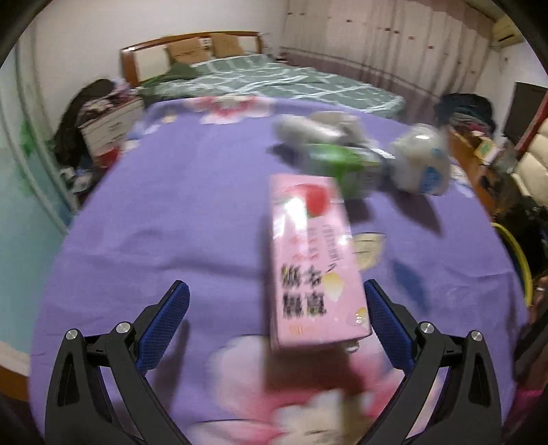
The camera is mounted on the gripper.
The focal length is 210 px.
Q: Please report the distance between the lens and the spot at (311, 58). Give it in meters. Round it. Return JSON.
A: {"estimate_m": 2.42}
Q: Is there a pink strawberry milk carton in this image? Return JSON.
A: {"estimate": true}
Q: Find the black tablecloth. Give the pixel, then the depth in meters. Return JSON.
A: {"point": null, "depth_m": null}
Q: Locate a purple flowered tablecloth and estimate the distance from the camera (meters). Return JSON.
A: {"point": [178, 219], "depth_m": 0.18}
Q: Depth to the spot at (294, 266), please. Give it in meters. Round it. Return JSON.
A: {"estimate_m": 0.11}
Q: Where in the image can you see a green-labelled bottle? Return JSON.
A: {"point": [343, 164]}
